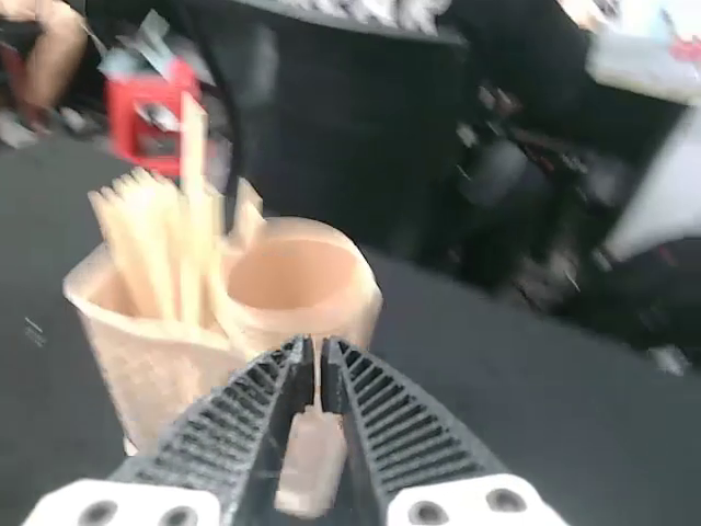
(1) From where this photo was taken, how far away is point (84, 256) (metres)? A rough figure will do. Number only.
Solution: 0.48
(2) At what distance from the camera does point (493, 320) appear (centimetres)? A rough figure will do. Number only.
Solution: 46
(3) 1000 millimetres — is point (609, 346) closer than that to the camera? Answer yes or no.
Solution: yes
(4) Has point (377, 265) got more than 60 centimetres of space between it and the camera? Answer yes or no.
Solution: no
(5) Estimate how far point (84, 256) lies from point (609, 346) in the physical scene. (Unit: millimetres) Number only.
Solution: 494
